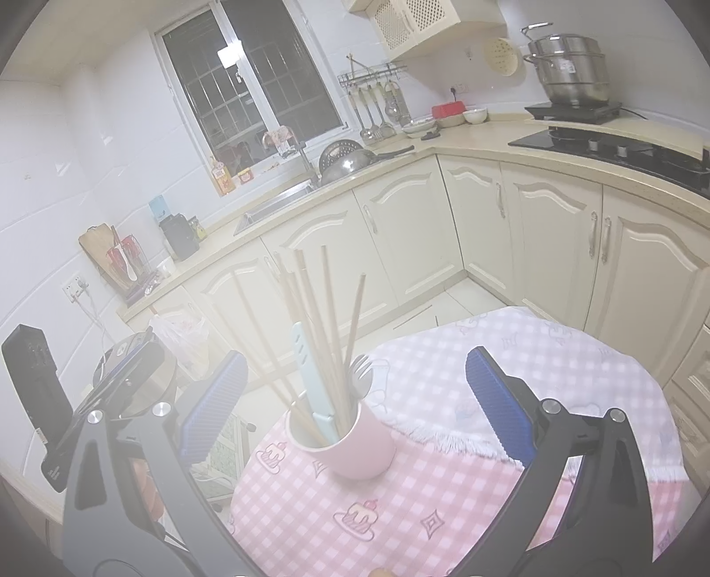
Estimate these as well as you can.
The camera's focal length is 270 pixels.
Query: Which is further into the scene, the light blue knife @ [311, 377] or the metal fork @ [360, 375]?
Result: The light blue knife.
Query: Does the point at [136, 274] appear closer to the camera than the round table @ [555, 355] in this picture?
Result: No.
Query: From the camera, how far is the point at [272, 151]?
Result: About 59.9 in.
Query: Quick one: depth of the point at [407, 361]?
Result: About 14.8 in.
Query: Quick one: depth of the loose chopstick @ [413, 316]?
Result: About 57.2 in.
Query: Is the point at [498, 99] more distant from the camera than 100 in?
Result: No.
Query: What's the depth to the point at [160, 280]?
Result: About 42.5 in.
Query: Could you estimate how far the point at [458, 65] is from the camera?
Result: About 48.1 in.
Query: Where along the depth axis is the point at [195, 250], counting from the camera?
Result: About 48.8 in.
